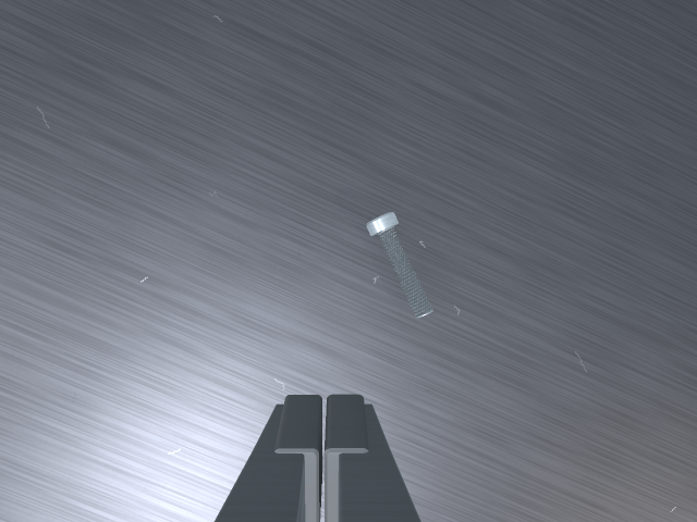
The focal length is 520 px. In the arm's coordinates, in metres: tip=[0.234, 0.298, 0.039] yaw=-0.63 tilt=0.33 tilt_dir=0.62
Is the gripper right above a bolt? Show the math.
Bolt: pixel (400, 262)
Where the gripper would land: (304, 374)
Error right in the image ≈ 0.037 m
Error up in the image ≈ 0.044 m
Image right, in the arm's axes = (cos(yaw), sin(yaw)) = (cos(-0.63), sin(-0.63)) = (0.808, -0.589)
Image up, in the arm's axes = (-sin(yaw), cos(yaw)) = (0.589, 0.808)
Move = error right × image right + error up × image up = 0.037 × (0.808, -0.589) + 0.044 × (0.589, 0.808) = (0.056, 0.014) m
New position = tip + move = (0.234, 0.298) + (0.056, 0.014) = (0.290, 0.312) m
Length of the move = √(0.056² + 0.014²) = 0.058 m
Lined up (within 0.02 m)? 0.058 ≥ 0.02, so no
